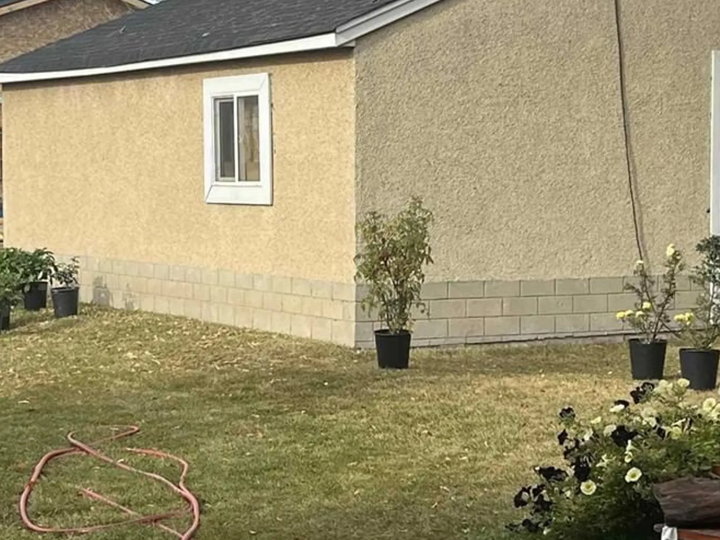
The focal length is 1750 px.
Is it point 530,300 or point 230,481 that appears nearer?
point 230,481

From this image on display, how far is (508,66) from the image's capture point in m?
15.2

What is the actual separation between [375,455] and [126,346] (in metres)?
5.89

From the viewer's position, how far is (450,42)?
1488cm

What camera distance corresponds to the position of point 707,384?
42.1ft

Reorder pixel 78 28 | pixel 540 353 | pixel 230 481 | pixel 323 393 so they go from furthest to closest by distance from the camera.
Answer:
pixel 78 28 > pixel 540 353 > pixel 323 393 > pixel 230 481

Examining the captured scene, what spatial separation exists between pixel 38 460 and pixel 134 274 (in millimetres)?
8675

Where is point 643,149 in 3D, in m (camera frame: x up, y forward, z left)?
(1.08, 15.74, -2.53)

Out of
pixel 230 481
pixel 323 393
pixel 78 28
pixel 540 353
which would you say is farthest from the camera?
pixel 78 28

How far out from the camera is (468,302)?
15041 mm

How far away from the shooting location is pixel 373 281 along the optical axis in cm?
1392

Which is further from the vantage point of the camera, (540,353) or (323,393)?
(540,353)

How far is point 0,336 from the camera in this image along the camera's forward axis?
16.5 meters

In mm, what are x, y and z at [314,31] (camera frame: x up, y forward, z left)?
(1997, 14542, 377)

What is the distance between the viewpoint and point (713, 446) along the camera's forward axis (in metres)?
7.70

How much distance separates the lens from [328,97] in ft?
48.7

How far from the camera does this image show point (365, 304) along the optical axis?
47.4 feet

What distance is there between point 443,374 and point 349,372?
28.6 inches

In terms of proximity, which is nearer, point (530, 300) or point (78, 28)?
point (530, 300)

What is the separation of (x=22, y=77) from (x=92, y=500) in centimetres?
1289

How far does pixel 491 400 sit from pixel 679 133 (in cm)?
485

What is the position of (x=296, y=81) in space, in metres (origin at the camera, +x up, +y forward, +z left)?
(1.66, 15.31, 0.56)

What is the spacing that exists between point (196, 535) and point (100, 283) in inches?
455
